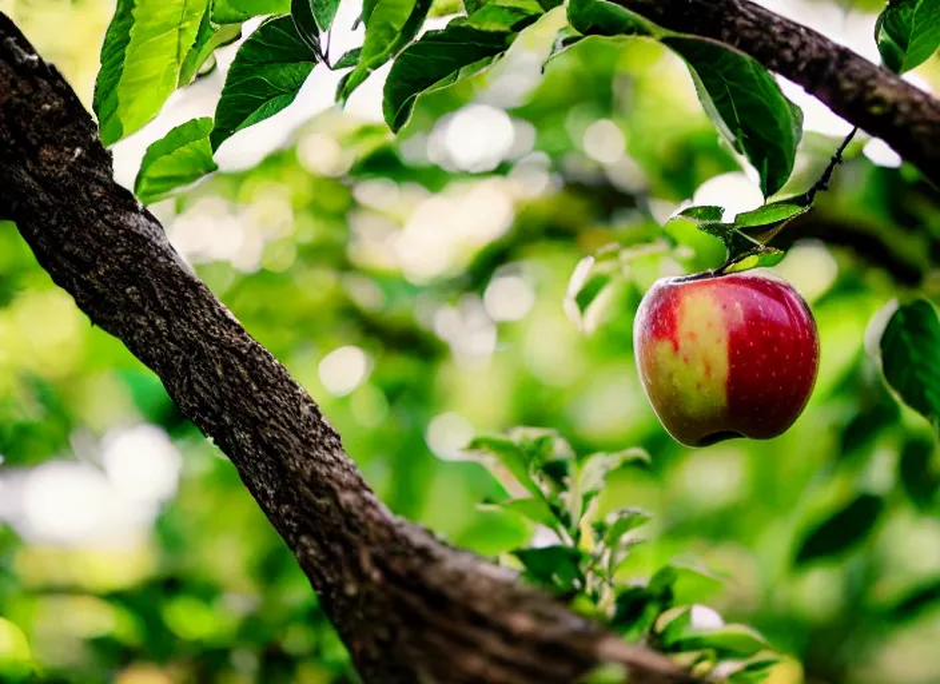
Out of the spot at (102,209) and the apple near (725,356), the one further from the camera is the apple near (725,356).
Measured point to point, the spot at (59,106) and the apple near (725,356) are 0.274m apart.
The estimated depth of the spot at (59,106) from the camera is 0.435m.
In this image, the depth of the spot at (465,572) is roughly 0.351m.
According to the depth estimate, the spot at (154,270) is 0.409m from the camera.
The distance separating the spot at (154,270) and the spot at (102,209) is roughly 0.029m.
